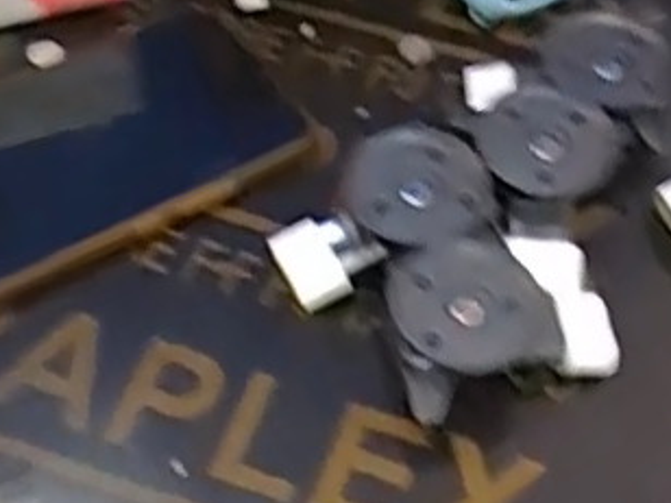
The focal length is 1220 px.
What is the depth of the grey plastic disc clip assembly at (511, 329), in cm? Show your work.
Opposite edges: (398, 362), (604, 302)
True size ≈ 6.3 cm
Size in pixels = √((604 − 398)² + (362 − 302)²) = 215 px
Distance from the camera = focal length × true size / size in pixels = 1220 × 6.3 / 215 = 35.7 cm
